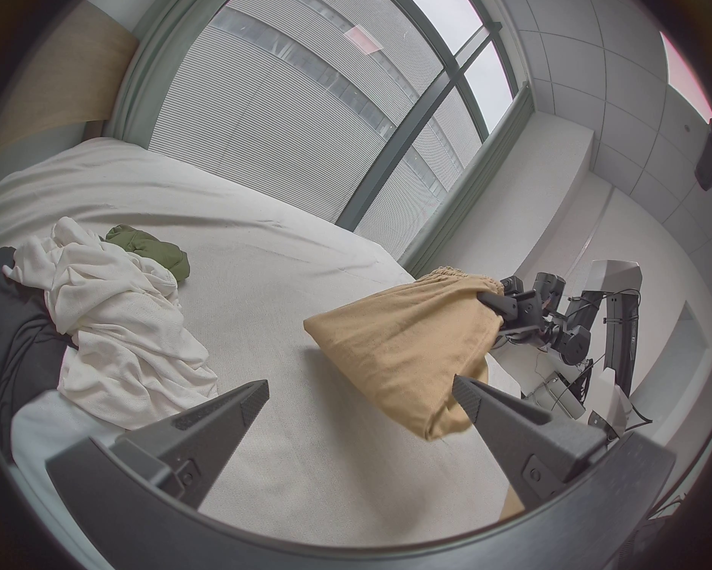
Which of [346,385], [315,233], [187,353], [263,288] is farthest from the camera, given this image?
[315,233]

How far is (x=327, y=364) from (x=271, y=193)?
113.2 centimetres

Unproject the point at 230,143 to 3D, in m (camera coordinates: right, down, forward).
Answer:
(-0.658, -0.741, 0.781)

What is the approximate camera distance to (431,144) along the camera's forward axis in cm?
130.4

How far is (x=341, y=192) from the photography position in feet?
4.394

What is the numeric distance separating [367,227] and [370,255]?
51.8 cm

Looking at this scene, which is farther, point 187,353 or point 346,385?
point 346,385

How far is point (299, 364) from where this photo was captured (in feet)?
0.909

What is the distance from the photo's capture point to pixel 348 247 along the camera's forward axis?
96.9 centimetres

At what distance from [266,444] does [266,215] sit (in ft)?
2.358

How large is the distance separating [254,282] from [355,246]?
797mm

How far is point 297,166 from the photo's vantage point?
3.485 feet

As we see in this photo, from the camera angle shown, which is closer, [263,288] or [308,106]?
[263,288]

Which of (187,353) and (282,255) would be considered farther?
(282,255)

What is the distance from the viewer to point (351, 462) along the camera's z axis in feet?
0.633

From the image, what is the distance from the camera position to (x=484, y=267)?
1748 millimetres

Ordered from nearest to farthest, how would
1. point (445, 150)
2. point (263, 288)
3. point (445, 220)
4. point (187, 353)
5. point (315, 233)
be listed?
point (187, 353), point (263, 288), point (315, 233), point (445, 150), point (445, 220)

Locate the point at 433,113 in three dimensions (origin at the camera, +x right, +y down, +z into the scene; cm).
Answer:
(55.8, -123.8, 108.4)

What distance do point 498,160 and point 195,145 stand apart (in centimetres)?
252.3

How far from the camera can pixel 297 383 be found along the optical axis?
0.250 m

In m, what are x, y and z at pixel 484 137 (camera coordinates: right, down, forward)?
(1.342, -1.533, 1.524)

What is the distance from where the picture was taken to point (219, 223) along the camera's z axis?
429 millimetres

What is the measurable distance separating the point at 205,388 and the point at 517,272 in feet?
7.326
